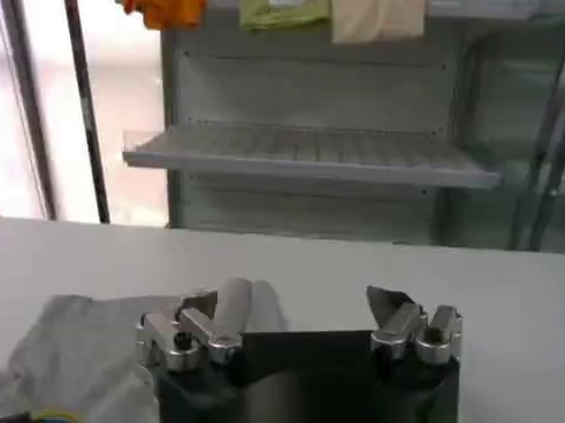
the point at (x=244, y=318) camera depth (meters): 0.275
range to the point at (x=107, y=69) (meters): 1.458
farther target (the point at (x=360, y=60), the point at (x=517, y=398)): point at (x=360, y=60)
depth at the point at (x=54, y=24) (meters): 1.440
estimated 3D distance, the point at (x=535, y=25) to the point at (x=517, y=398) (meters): 0.858
